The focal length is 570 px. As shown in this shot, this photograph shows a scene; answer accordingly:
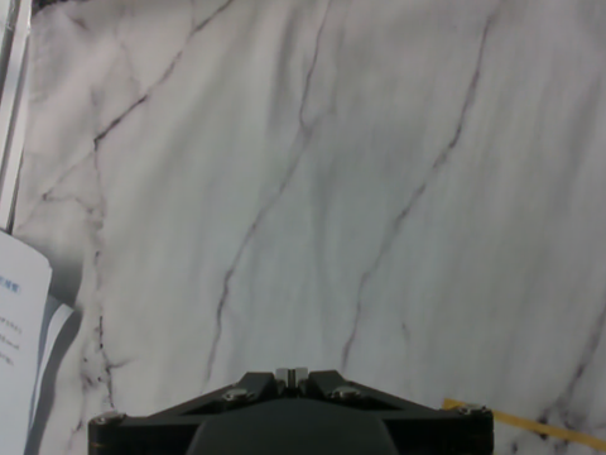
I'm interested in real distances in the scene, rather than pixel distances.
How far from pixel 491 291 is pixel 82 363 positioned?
0.281 meters

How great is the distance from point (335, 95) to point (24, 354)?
0.951ft

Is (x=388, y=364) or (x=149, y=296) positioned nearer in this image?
(x=388, y=364)

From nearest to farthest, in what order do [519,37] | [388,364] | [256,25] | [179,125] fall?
[519,37], [388,364], [256,25], [179,125]

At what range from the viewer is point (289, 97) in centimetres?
34.2

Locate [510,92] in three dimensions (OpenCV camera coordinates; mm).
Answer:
(108, -70, 298)

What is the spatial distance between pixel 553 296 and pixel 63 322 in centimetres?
31.4

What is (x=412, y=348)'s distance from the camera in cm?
32.2

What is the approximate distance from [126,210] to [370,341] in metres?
0.186

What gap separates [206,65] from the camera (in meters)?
0.362

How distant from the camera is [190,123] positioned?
0.368 metres

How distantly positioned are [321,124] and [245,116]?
5.0cm

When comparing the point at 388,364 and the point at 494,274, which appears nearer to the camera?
the point at 494,274

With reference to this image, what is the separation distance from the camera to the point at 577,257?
0.950ft

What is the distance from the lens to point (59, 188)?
0.409 metres

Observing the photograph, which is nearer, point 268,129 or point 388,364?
point 388,364

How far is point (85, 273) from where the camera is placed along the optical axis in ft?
1.324

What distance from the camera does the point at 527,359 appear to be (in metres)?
0.300

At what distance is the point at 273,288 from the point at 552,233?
16.1 cm

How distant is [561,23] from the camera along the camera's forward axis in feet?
0.942

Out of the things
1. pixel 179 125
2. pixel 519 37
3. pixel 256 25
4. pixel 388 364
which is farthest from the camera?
pixel 179 125

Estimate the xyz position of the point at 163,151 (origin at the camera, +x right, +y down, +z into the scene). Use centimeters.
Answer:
(-9.2, -5.0, 37.7)

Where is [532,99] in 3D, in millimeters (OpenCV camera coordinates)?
(118, -66, 294)
